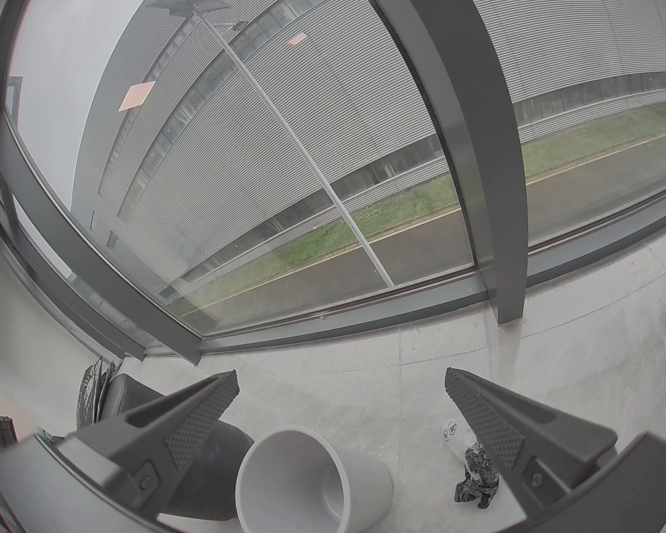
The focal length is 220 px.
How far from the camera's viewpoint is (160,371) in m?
1.360

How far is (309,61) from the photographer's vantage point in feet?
0.923

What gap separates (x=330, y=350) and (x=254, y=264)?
35.9cm

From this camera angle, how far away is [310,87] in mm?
312

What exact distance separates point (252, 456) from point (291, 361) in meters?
0.424

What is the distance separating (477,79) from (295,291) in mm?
672

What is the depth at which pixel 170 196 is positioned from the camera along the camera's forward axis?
513mm

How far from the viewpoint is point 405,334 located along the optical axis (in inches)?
22.53

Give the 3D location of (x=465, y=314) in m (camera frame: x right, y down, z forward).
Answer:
(0.337, 0.122, 0.505)

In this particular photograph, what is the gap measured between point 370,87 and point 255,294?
0.688 meters

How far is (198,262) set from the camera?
68.3 centimetres

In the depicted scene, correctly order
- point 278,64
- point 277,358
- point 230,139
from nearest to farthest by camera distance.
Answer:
1. point 278,64
2. point 230,139
3. point 277,358

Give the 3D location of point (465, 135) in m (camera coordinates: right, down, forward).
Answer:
(0.161, -0.158, 0.218)

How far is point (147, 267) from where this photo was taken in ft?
2.487

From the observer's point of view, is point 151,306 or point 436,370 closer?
point 436,370

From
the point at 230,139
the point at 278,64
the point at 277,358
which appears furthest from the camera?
the point at 277,358

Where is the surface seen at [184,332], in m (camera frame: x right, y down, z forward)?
(-0.810, 0.362, 1.043)

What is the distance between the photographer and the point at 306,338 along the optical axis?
747mm

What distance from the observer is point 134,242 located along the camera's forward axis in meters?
0.671

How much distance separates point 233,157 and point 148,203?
0.366 meters

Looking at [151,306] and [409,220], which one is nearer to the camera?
[409,220]

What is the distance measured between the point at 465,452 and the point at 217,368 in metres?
1.075

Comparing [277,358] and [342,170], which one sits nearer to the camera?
[342,170]
